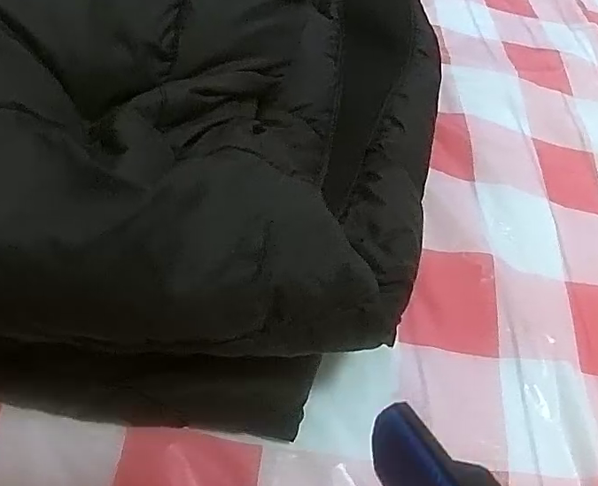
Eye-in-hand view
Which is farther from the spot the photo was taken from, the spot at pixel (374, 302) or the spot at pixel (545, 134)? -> The spot at pixel (545, 134).
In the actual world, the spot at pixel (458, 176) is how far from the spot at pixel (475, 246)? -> Around 5 centimetres.
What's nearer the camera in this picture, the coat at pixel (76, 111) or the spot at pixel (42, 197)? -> The spot at pixel (42, 197).
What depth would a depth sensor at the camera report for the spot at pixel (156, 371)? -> Around 20 centimetres.
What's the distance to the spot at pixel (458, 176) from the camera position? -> Around 31 centimetres.
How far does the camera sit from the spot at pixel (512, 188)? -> Around 32 centimetres.
